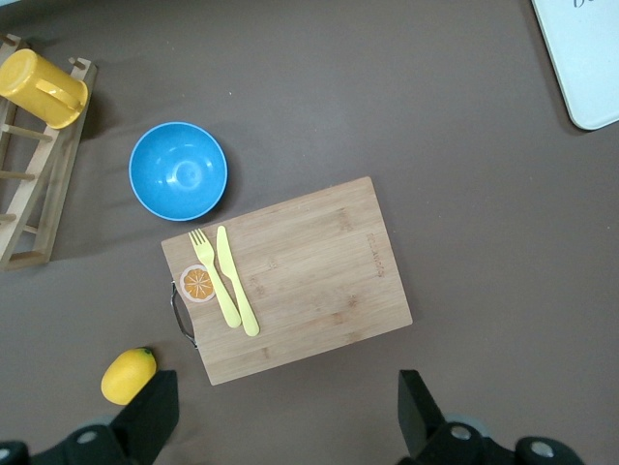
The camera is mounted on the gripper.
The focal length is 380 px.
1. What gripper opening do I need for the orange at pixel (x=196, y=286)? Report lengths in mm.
About 46 millimeters.
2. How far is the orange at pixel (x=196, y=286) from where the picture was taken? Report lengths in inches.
Depth: 22.0 inches.
